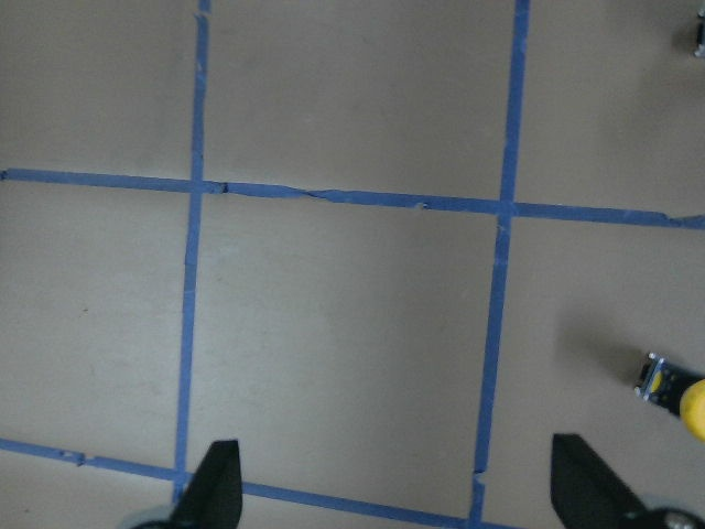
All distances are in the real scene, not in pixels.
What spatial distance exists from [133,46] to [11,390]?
0.313m

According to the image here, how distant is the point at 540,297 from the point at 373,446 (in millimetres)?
168

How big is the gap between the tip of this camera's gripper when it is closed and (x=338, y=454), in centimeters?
25.7

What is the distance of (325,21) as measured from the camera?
1.248 ft

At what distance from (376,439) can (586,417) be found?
15.4cm

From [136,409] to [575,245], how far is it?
370 millimetres

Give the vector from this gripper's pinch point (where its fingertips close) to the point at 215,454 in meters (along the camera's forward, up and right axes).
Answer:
(-0.024, 0.007, -0.049)

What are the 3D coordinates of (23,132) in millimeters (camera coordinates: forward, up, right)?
(430, 111, -279)

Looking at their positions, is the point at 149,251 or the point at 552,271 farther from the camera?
the point at 149,251

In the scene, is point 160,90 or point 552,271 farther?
point 160,90

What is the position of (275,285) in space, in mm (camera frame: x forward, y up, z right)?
(400, -17, -62)

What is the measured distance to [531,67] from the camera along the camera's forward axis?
35.8 centimetres

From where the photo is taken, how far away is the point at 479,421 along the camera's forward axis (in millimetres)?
379

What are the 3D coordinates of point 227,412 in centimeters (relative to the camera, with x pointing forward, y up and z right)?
(41.4, -12.0, -10.3)

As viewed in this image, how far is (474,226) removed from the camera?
37.1 cm

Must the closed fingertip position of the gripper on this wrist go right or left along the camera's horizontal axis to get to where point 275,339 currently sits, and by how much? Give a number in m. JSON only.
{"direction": "left", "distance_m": 0.074}

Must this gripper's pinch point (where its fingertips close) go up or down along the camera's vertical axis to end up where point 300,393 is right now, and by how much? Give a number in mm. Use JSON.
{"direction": "down", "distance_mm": 44}

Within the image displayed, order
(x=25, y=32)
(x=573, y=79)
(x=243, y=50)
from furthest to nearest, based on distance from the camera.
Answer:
1. (x=25, y=32)
2. (x=243, y=50)
3. (x=573, y=79)

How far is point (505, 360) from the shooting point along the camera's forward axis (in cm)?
37.3

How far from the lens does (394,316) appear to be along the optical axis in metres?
0.385

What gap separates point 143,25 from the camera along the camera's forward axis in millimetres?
405

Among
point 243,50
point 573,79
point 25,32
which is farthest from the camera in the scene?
point 25,32

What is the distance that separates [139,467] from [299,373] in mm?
165

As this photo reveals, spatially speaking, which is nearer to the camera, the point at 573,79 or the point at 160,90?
the point at 573,79

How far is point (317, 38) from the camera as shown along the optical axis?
0.382m

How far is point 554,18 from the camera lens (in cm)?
35.3

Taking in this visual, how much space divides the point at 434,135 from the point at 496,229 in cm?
8.2
